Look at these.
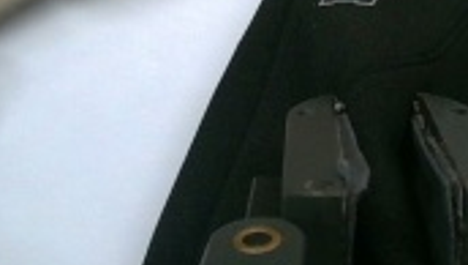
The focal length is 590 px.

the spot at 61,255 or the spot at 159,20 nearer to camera The spot at 61,255 sits closer.
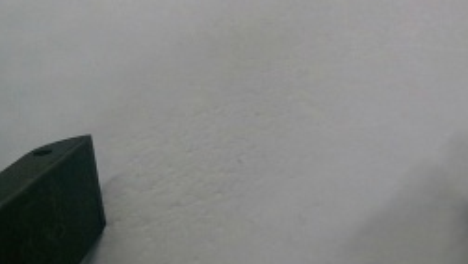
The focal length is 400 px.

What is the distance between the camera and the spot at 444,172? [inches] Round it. Roughly 4 in from the viewpoint.
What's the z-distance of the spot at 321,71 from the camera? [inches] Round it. It's roughly 5 in from the lens.
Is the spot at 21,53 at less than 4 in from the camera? no
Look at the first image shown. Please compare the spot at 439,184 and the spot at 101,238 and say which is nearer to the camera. Closer: the spot at 439,184
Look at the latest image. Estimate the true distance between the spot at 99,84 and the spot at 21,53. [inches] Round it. Looks like 1 in.
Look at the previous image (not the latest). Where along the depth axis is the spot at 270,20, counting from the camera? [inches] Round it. Close to 5 in.
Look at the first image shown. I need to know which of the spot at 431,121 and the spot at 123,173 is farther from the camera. It would be the spot at 123,173.
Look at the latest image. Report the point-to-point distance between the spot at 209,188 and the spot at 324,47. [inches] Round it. About 2 in.
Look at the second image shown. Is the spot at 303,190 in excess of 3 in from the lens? yes
